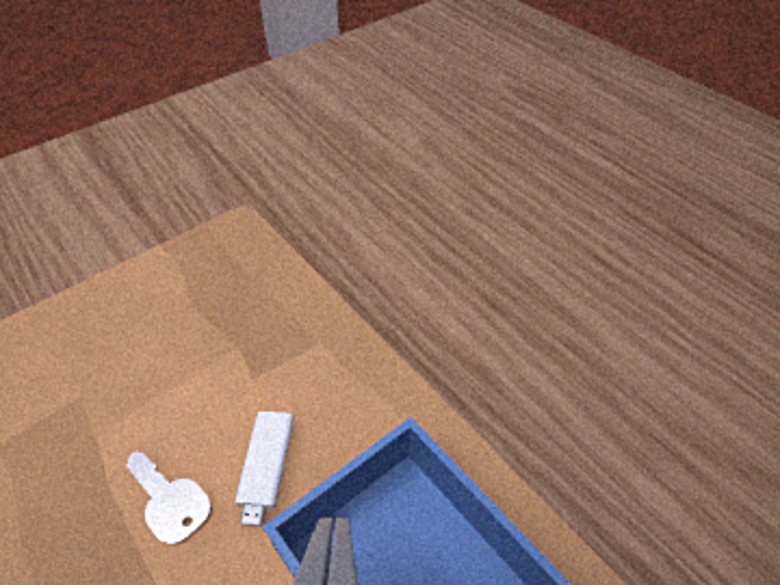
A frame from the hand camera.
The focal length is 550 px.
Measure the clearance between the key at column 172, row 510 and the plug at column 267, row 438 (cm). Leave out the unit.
0.9
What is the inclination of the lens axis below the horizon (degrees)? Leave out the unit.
48
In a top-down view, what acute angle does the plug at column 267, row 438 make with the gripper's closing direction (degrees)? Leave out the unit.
84
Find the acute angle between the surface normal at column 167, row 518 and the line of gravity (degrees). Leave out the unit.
0
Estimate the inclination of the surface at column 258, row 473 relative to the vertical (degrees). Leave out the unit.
89
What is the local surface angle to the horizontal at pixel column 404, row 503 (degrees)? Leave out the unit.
0
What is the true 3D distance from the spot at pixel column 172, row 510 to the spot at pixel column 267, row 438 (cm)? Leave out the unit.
4.2
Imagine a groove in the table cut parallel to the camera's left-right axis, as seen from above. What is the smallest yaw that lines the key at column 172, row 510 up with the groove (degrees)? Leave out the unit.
43
